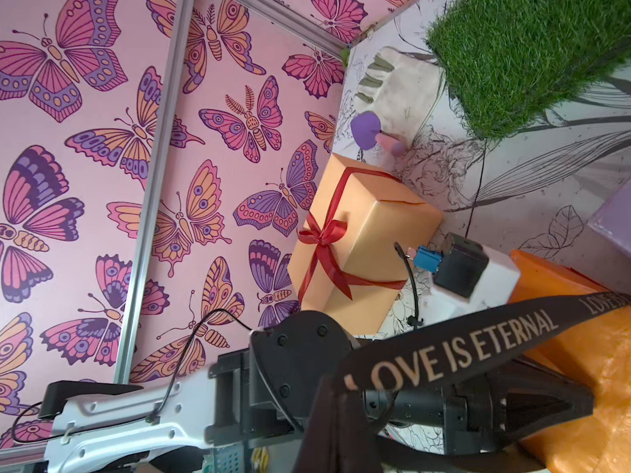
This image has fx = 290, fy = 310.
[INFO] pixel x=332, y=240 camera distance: 0.424 m
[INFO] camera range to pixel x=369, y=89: 0.622 m
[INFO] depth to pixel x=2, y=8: 0.539 m
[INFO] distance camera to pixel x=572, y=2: 0.272 m
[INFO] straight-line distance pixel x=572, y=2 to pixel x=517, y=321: 0.348 m
